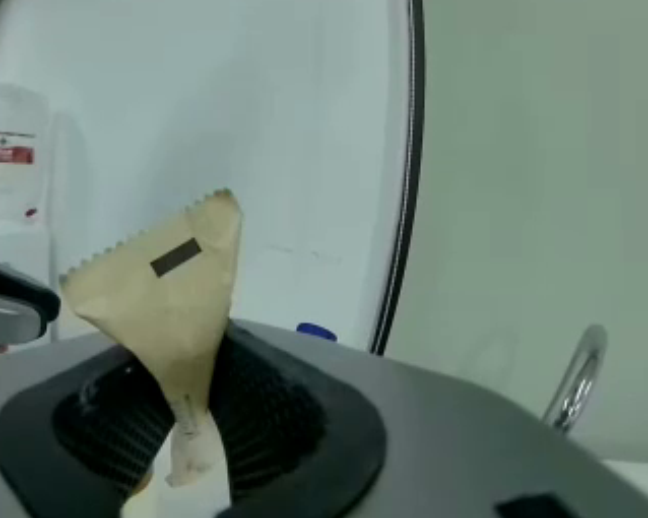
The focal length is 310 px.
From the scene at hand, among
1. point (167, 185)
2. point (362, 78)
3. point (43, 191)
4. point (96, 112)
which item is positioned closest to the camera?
point (362, 78)

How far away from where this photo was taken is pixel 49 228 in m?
0.82

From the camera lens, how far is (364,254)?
0.43 metres

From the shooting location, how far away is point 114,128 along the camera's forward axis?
1.954ft

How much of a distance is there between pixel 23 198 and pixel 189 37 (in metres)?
0.81

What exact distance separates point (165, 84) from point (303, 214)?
411mm

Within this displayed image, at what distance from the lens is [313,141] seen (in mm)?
420

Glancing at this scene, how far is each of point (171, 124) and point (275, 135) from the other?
25.1cm

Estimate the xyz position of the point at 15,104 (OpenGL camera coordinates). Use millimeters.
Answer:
(-920, 428, -532)

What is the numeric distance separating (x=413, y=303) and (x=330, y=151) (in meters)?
0.31

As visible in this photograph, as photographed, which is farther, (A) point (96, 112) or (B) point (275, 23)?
(A) point (96, 112)

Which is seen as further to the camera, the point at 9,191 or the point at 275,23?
the point at 9,191

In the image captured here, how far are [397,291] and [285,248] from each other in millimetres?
229

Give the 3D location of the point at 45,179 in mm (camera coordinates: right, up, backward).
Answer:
(-934, 220, -739)

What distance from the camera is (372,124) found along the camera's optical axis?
0.39m

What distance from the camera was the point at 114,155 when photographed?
1.992 feet

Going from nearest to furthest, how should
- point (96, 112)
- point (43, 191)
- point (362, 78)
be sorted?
1. point (362, 78)
2. point (96, 112)
3. point (43, 191)

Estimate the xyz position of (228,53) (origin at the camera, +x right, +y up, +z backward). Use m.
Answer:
(-0.144, 0.350, -0.435)

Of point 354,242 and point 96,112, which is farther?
point 96,112

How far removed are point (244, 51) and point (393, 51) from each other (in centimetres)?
23.9

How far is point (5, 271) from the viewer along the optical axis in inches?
6.40

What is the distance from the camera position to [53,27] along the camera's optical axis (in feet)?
2.25

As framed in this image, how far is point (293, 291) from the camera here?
483 millimetres
